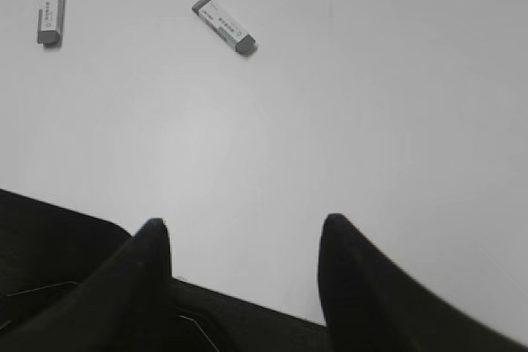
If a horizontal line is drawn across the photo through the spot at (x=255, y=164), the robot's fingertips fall below it.
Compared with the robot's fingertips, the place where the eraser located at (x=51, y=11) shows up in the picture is higher.
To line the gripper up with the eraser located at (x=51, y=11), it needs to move 15.2 cm to the left.
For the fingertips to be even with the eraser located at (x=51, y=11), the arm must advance 28.4 cm.
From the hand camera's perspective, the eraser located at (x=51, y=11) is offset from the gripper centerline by 3.3 cm up.
